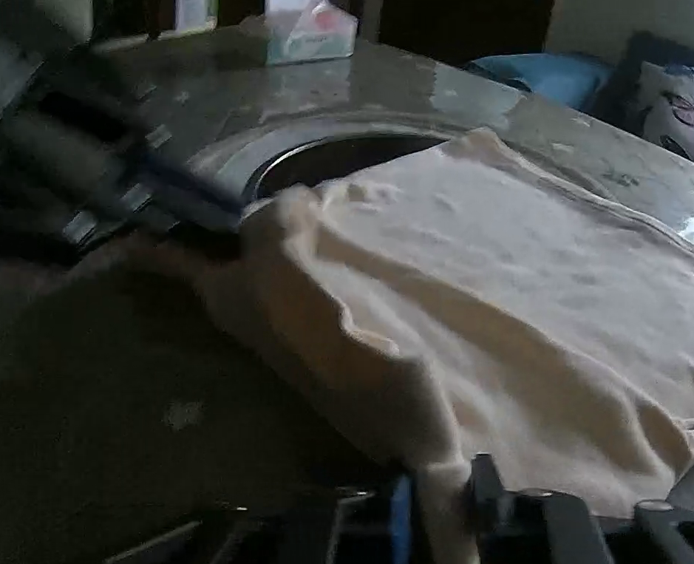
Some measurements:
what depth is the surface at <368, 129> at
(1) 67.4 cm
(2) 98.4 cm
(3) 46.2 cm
3
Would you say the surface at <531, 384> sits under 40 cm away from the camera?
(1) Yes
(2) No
1
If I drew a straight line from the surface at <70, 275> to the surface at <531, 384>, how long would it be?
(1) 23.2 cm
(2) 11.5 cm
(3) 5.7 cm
1
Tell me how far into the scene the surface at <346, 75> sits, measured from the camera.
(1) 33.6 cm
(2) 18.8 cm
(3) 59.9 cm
3
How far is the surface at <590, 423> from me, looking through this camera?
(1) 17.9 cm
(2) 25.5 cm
1
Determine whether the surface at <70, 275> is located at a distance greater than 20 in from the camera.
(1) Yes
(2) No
2
